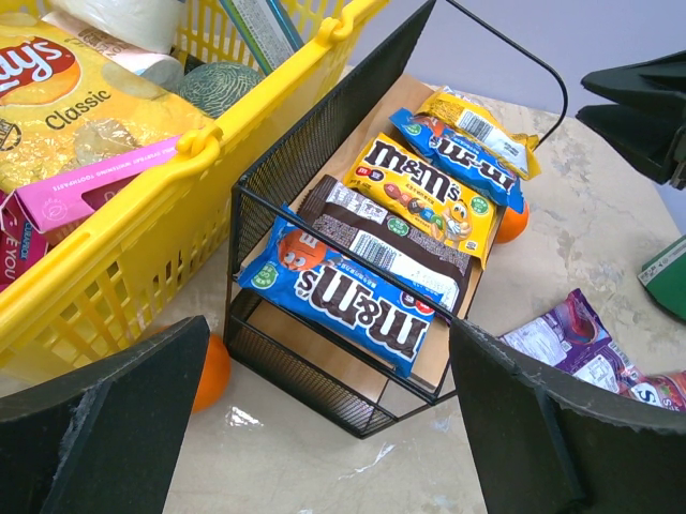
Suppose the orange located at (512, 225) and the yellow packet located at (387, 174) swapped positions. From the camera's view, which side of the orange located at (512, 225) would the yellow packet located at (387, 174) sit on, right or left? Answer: Right
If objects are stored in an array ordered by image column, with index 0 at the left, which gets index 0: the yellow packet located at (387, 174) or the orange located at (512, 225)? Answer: The yellow packet
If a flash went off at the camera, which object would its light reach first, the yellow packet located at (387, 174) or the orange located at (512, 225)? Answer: The yellow packet
